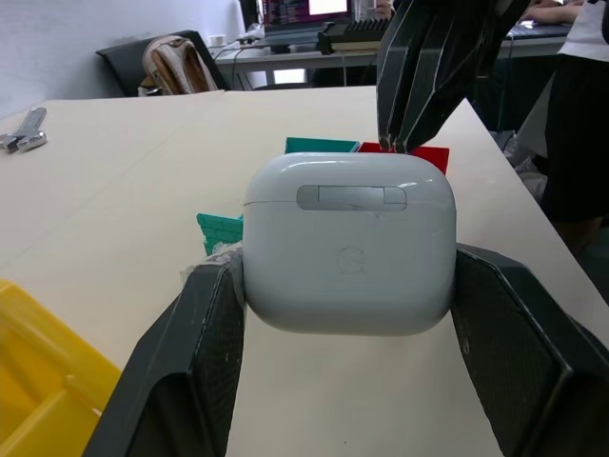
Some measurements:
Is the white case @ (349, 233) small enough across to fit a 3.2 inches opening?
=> yes
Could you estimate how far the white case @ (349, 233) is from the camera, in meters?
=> It's roughly 0.089 meters from the lens.
